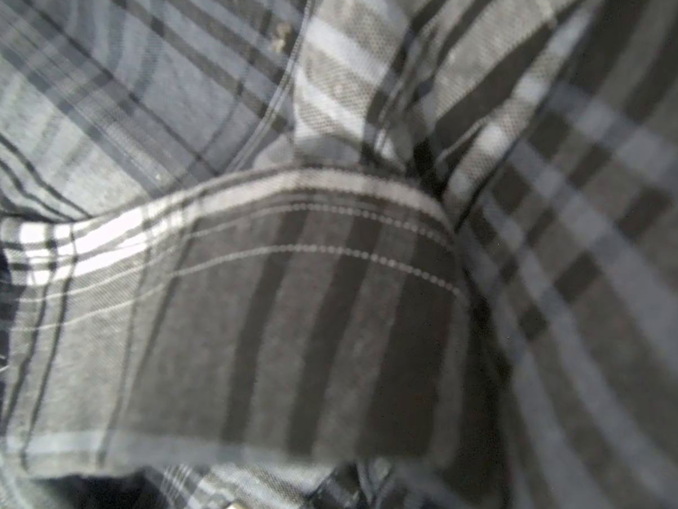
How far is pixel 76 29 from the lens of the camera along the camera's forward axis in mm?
136

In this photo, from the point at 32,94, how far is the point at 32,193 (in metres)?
0.028

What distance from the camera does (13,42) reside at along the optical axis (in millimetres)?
146

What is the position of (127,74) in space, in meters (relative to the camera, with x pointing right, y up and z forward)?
(-0.060, 0.048, 0.127)

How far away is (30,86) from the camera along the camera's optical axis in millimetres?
139

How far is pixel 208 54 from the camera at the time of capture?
11.2cm

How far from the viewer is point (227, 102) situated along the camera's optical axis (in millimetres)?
110

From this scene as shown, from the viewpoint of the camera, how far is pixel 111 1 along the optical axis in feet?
0.416

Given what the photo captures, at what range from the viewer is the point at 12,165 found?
143mm

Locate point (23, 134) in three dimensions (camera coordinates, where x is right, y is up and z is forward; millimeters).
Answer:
(-95, 34, 139)

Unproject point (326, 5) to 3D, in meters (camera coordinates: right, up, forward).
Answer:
(-0.002, 0.049, 0.086)

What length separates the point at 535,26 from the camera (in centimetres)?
6.3

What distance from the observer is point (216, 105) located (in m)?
0.111
